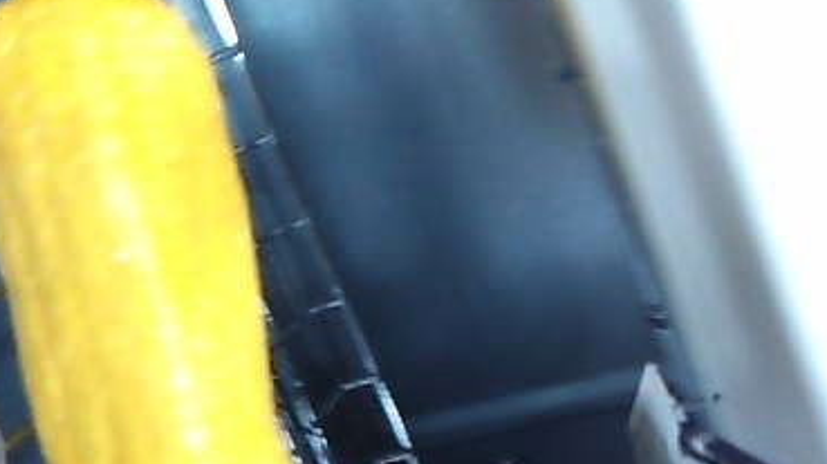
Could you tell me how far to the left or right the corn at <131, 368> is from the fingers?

Left: 0.025 metres

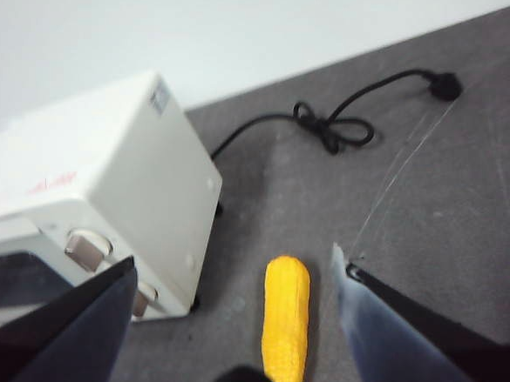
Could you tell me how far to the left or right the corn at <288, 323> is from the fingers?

Right: 0.043 metres

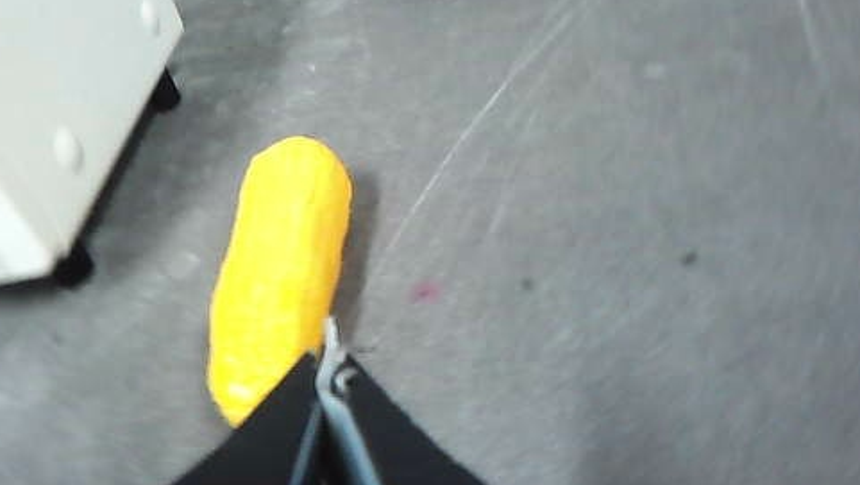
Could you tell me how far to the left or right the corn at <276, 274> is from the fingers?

Left: 0.018 metres

